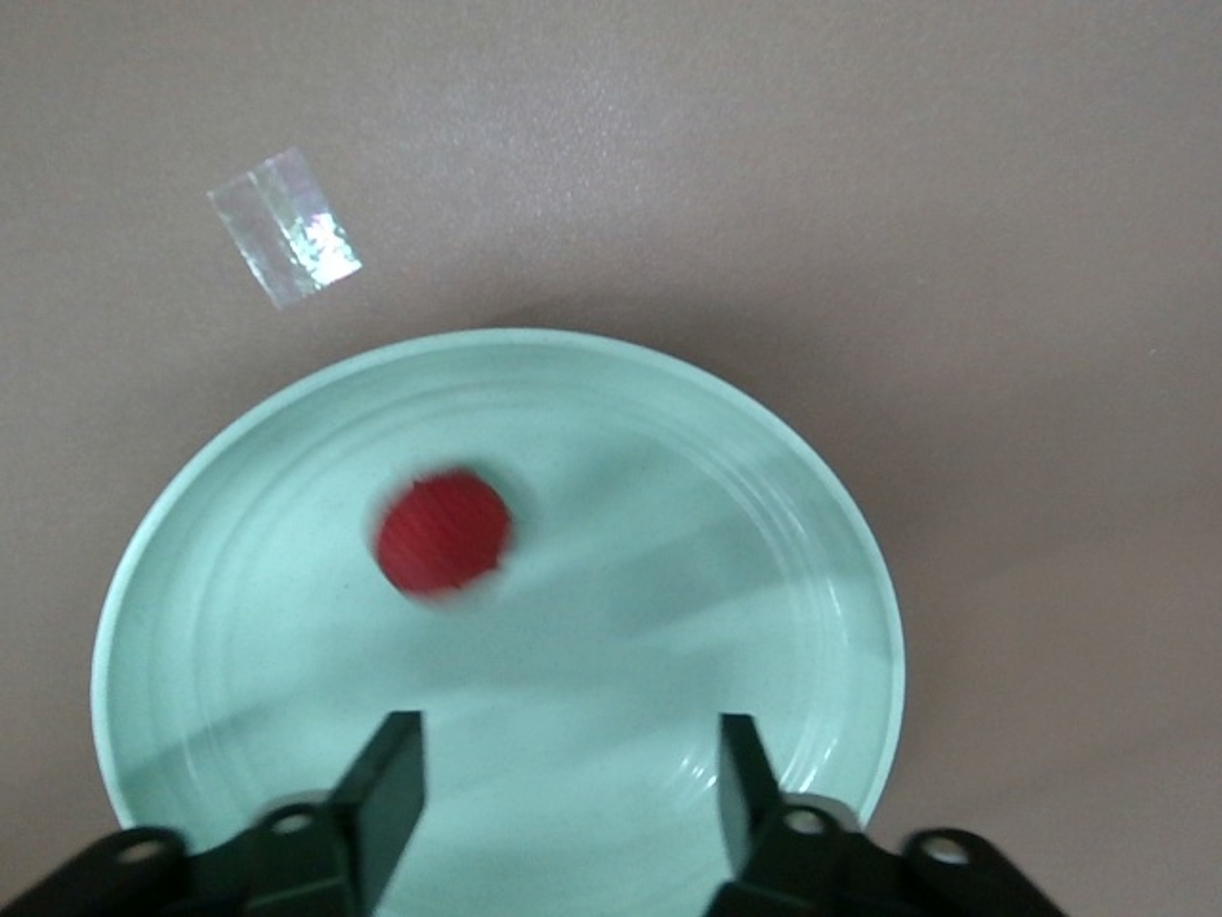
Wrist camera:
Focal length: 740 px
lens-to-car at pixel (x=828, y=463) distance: Not in this picture
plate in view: Yes
